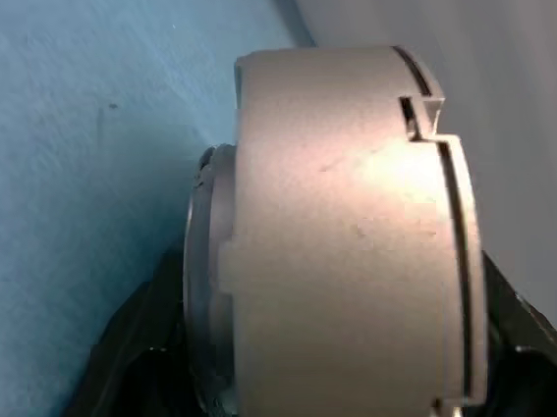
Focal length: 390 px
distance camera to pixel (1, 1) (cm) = 8.8
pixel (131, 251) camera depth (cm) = 8.8
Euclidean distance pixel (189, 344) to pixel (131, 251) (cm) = 3.1
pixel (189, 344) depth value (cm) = 6.8
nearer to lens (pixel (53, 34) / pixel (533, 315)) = pixel (533, 315)
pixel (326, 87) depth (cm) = 6.7
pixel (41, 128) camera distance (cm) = 8.4
